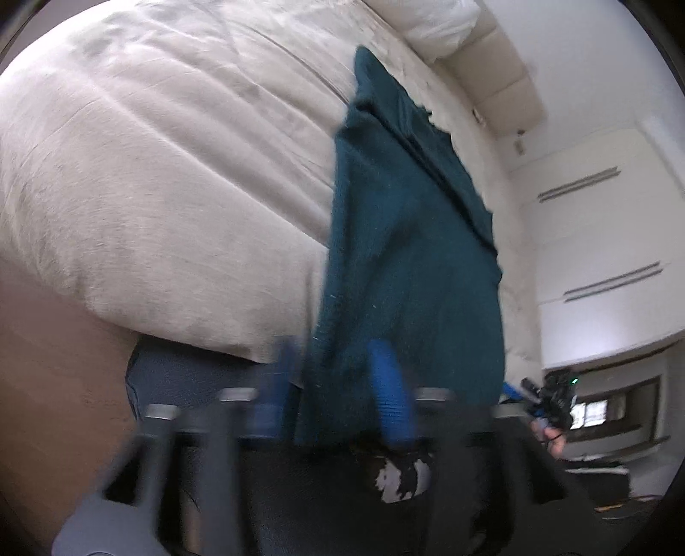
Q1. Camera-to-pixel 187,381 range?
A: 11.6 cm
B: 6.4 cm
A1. A

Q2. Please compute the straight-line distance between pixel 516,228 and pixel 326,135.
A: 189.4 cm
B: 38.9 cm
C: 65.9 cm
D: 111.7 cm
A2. D

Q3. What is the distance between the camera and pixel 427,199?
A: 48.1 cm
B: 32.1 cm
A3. B

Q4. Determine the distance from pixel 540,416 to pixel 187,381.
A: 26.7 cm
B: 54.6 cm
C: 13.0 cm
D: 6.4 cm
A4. B

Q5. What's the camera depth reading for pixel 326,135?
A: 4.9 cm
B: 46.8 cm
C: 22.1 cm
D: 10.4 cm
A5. C

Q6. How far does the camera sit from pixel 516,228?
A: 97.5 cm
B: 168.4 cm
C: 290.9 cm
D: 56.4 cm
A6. A

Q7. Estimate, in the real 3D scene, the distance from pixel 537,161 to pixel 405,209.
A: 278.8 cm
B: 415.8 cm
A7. A

